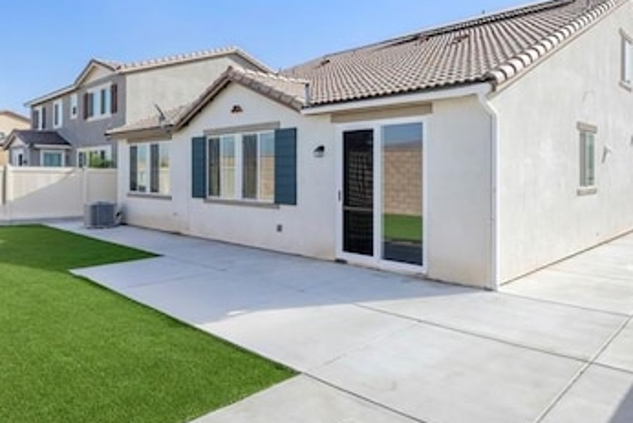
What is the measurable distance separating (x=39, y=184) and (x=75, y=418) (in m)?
17.1

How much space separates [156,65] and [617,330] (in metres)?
21.1

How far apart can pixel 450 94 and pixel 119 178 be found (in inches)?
517

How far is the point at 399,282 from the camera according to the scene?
26.6ft

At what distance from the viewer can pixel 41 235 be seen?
554 inches

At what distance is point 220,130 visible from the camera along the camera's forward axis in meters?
12.2

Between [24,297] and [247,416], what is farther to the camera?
[24,297]

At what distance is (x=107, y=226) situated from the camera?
1595 cm

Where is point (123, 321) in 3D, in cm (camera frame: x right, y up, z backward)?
(-236, -130, -602)

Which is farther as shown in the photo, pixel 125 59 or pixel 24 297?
pixel 125 59

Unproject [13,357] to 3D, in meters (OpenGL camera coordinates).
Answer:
(-2.96, -1.40, -4.84)

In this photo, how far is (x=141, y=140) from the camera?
616 inches

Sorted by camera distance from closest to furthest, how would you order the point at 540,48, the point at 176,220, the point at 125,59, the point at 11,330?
1. the point at 11,330
2. the point at 540,48
3. the point at 176,220
4. the point at 125,59

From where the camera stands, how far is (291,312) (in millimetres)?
6584

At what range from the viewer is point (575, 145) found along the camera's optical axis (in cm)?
1031

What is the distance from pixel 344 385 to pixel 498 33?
9707 millimetres

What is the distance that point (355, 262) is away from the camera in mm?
9536

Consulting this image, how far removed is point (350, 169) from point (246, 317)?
4.09 metres

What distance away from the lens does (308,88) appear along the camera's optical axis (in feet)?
34.7

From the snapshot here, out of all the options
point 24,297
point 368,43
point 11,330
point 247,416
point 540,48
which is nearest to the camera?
point 247,416

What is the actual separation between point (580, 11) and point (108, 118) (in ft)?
65.2

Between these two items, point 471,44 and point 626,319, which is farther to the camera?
point 471,44

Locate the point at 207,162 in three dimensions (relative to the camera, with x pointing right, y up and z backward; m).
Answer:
(-2.92, 1.36, -12.81)
